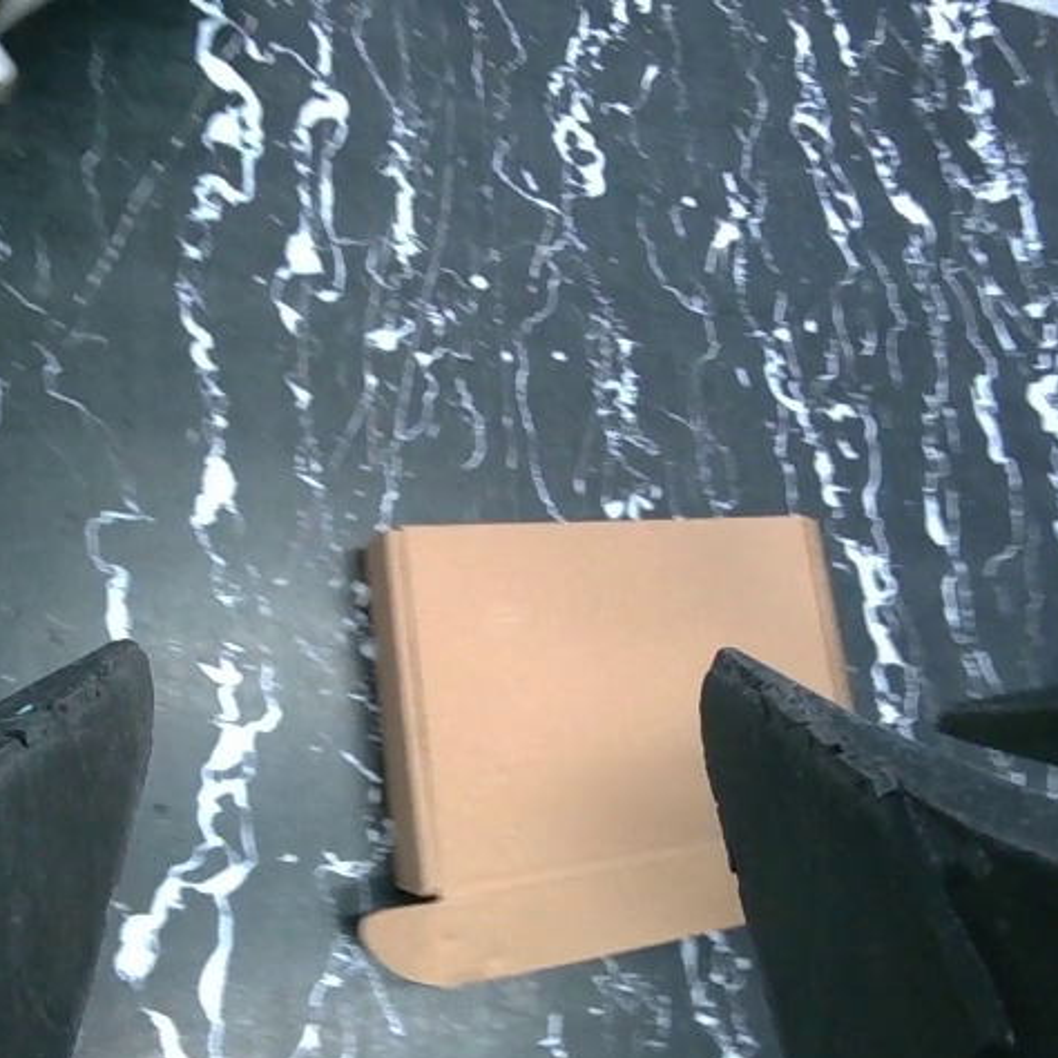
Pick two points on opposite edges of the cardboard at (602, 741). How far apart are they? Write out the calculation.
Actual size ≈ 16.1 cm
Edges: (597, 524), (608, 954)
Apparent size = √((608 - 597)² + (954 - 524)²) = 430 px
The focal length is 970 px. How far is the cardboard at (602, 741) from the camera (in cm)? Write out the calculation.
Distance from the camera = focal length · actual size / apparent size = 970 · 16.1 / 430 = 36.3 cm
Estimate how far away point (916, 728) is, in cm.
46.8
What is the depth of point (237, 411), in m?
0.377
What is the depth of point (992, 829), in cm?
7.6
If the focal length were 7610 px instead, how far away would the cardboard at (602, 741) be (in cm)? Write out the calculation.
Distance from the camera = focal length · actual size / apparent size = 7610 · 16.1 / 430 = 284.9 cm
